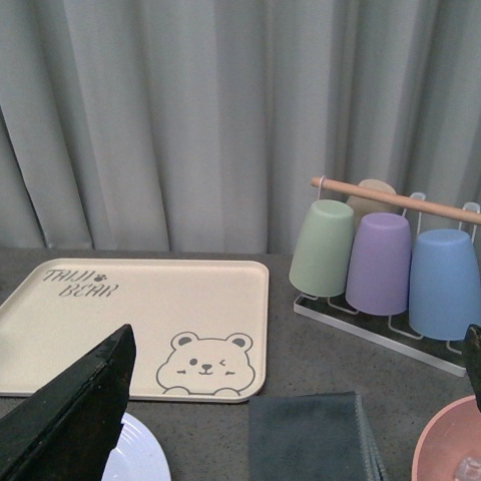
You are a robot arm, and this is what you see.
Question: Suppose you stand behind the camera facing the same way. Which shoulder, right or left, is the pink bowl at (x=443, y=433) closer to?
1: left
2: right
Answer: 2

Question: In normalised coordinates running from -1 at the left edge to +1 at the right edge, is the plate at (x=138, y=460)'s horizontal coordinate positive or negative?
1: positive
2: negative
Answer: 2

